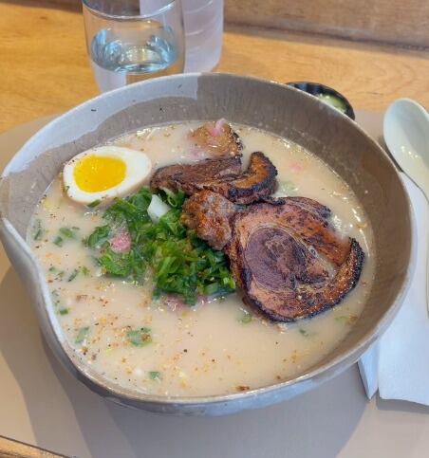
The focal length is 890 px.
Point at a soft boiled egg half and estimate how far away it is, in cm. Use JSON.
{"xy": [104, 174], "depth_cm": 56.5}
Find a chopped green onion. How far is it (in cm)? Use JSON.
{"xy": [160, 248], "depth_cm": 51.5}
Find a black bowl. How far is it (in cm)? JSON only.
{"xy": [324, 91], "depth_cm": 64.4}
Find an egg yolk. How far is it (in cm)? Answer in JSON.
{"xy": [99, 173], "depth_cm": 56.5}
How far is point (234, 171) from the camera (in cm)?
56.2
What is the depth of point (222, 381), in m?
0.479
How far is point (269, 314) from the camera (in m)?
0.495
